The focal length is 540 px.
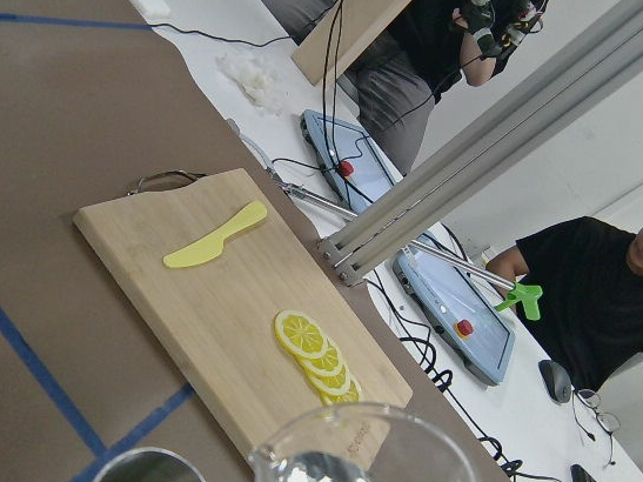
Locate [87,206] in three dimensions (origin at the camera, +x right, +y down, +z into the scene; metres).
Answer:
(-0.204, -0.030, 0.471)

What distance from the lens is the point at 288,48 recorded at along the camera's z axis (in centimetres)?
131.0

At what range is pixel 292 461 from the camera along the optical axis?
148 millimetres

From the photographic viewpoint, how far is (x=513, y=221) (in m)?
2.475

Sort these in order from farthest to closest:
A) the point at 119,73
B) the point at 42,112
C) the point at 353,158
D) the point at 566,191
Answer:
the point at 566,191, the point at 353,158, the point at 119,73, the point at 42,112

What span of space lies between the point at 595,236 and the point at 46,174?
1.508m

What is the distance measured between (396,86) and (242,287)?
3.789ft

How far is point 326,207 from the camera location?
36.94 inches

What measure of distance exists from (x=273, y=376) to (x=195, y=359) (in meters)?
0.079

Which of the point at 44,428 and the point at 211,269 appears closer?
the point at 44,428

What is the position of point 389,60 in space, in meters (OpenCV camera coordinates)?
(0.195, -0.517, 1.569)

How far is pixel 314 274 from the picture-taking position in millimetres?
616

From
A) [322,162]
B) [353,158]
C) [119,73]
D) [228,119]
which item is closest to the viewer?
[119,73]

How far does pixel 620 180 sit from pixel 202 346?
7.405ft

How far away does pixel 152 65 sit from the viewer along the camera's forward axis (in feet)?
2.186

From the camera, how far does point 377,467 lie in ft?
0.548

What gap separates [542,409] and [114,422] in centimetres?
98.4

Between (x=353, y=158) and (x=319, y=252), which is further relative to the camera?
(x=353, y=158)

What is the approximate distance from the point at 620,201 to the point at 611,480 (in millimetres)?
1434

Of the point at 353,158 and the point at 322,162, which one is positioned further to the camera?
the point at 353,158

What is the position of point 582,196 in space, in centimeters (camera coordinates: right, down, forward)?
(110.5, -18.6, 232.3)

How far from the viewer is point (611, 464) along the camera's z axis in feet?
3.971

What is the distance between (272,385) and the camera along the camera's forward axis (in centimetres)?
47.3
